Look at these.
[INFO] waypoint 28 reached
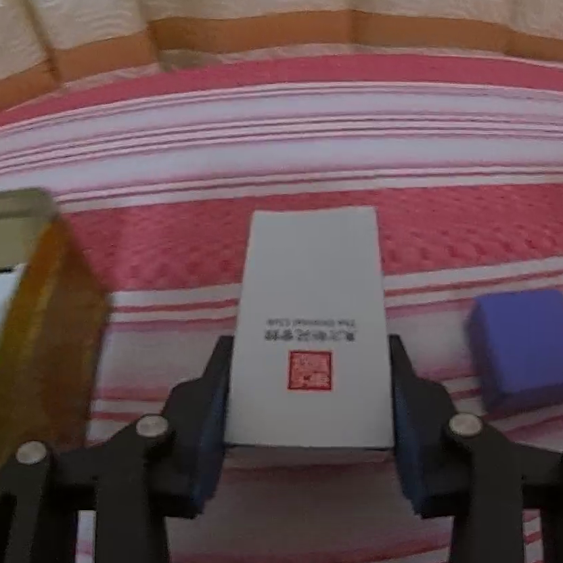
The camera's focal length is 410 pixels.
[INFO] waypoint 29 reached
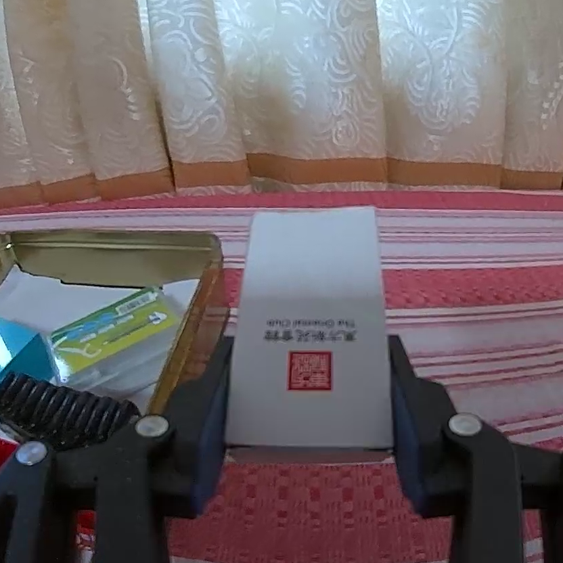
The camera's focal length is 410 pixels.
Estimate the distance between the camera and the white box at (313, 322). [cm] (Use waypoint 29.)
The white box at (313, 322) sits about 11 centimetres away.

